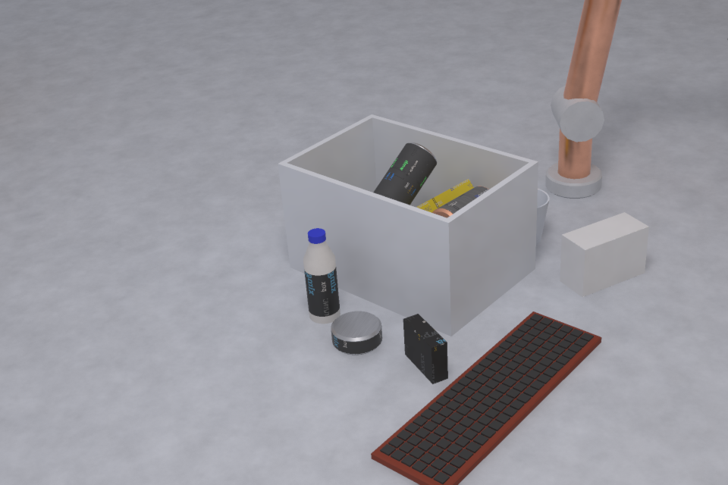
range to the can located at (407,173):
6 feet
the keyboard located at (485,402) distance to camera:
5 feet
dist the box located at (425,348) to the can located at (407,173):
1 foot
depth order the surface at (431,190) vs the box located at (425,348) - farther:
the surface at (431,190)
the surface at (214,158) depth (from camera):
8 feet
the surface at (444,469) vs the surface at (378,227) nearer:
the surface at (444,469)
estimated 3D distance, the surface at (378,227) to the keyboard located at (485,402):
1 foot
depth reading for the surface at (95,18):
11 feet
